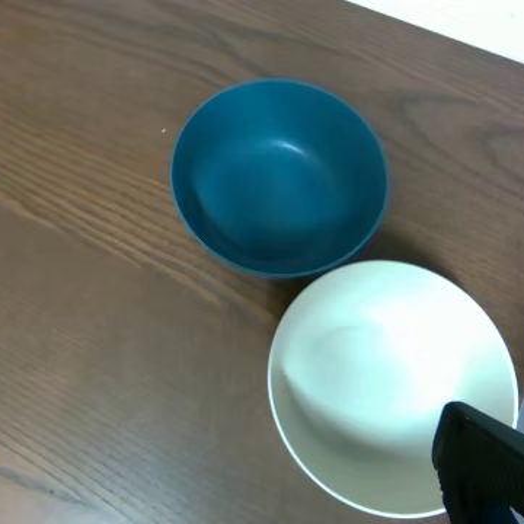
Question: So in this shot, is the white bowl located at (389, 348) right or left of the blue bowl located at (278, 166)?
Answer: right

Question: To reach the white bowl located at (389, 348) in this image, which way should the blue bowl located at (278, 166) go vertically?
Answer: down

